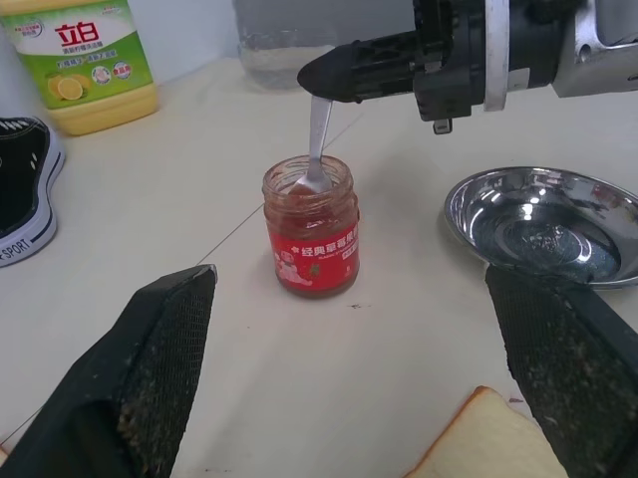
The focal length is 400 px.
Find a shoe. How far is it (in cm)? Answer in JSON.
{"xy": [32, 153], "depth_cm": 39.3}
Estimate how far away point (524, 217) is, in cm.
29.8
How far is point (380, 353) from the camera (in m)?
0.229
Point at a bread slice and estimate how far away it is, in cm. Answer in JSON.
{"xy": [488, 442], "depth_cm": 18.2}
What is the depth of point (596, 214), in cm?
28.1
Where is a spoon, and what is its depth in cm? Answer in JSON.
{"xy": [315, 179], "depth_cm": 23.0}
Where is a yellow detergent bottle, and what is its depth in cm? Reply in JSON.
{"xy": [78, 47], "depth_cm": 47.7}
